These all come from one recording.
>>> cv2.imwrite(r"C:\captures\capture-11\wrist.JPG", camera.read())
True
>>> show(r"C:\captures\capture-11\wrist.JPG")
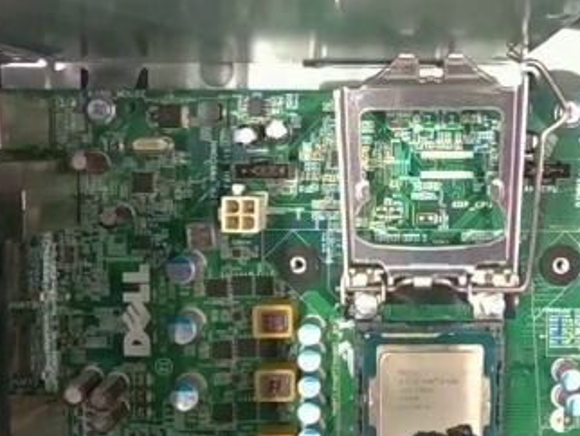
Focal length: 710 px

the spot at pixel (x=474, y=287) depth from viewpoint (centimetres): 20
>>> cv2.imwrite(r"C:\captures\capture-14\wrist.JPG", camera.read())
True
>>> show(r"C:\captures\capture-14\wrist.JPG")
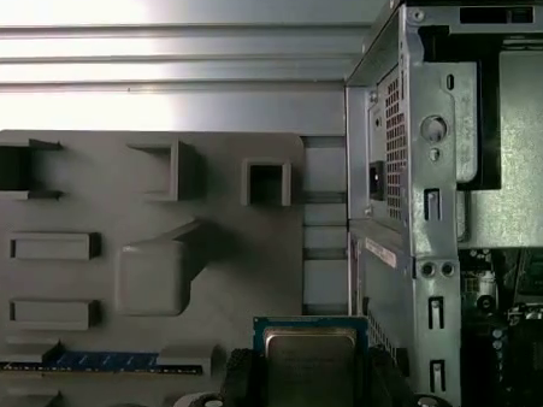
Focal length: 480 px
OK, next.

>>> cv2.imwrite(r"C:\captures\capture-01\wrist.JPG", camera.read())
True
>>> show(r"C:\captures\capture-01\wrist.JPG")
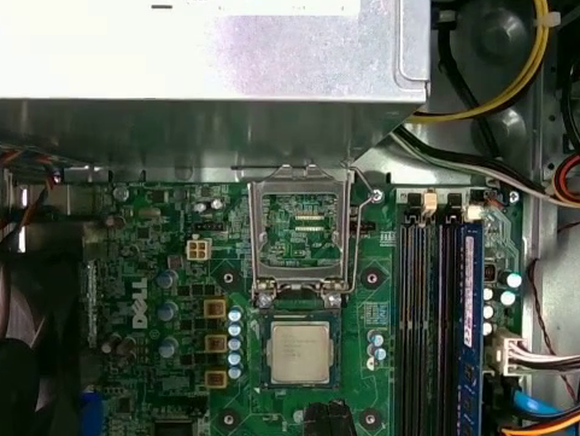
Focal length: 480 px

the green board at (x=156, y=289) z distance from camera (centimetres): 25
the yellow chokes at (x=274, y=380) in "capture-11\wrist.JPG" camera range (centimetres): 20
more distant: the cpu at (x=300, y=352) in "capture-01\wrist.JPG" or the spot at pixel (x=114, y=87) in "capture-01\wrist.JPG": cpu at (x=300, y=352) in "capture-01\wrist.JPG"
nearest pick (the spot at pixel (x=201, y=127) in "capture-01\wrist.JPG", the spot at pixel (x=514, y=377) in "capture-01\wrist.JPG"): spot at pixel (x=201, y=127) in "capture-01\wrist.JPG"
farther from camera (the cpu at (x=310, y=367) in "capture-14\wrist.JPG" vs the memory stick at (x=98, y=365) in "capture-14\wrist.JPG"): memory stick
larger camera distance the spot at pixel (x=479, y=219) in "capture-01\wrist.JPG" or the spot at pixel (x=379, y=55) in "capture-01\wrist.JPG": spot at pixel (x=479, y=219) in "capture-01\wrist.JPG"
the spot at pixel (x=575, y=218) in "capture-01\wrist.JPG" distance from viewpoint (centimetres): 26
